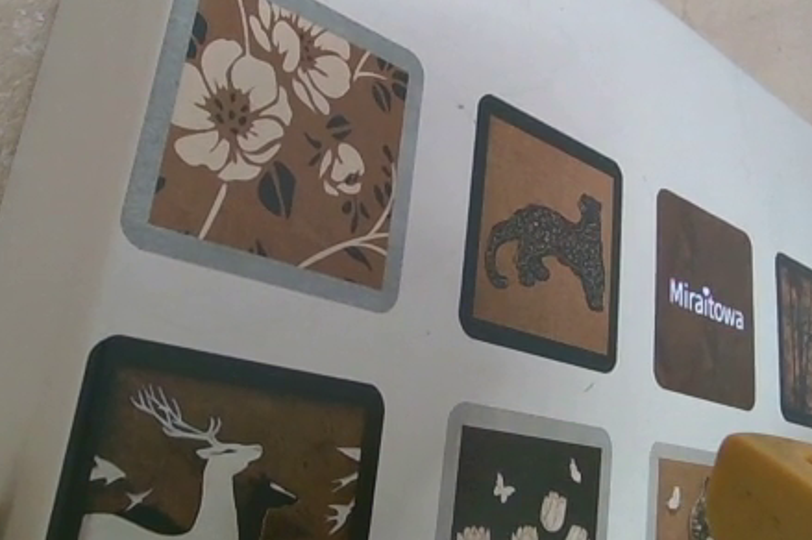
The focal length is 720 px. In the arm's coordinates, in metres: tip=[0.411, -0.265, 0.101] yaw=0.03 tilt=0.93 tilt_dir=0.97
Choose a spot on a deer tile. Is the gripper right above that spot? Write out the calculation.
Deer tile: pixel (215, 509)
Where the gripper would land: (342, 472)
Error right in the image ~ -0.020 m
Error up in the image ~ -0.002 m
Image right, in the arm's axes = (cos(yaw), sin(yaw)) = (cos(0.03), sin(0.03)) = (1.000, 0.030)
Image up, in the arm's axes = (-sin(yaw), cos(yaw)) = (-0.030, 1.000)
Move = error right * image right + error up * image up = -0.020 * (1.000, 0.030) + (-0.002) * (-0.030, 1.000) = (-0.020, -0.003) m
Target = tip + move = (0.411, -0.265) + (-0.020, -0.003) = (0.391, -0.268) m
Length of the move = sqrt((-0.020)**2 + (-0.003)**2) = 0.02022 m
Lined up (within 0.02 m)? 0.02022 >= 0.02, so no
